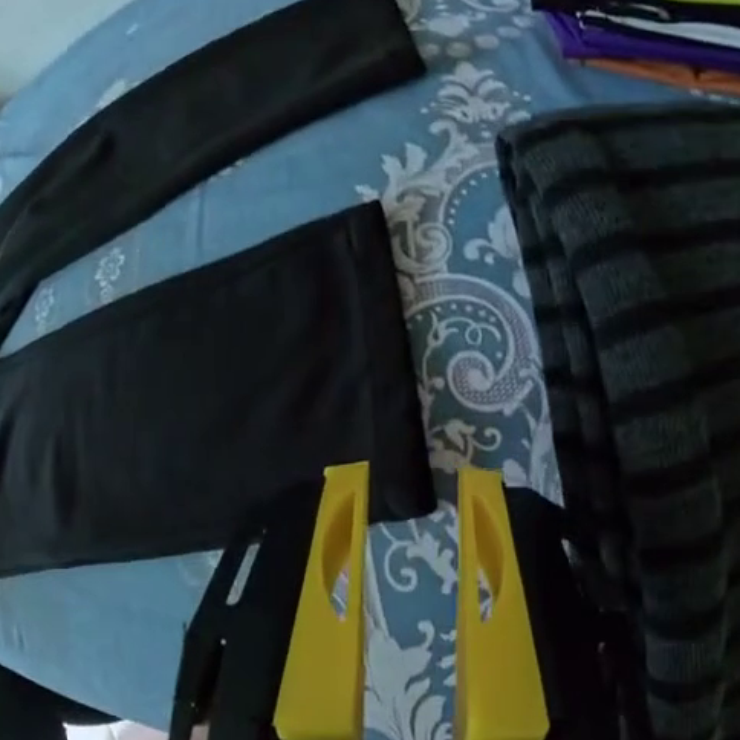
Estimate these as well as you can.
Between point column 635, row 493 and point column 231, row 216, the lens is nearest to point column 635, row 493.
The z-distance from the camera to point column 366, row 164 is 0.277 meters.
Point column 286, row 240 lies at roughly 0.281 meters from the camera.
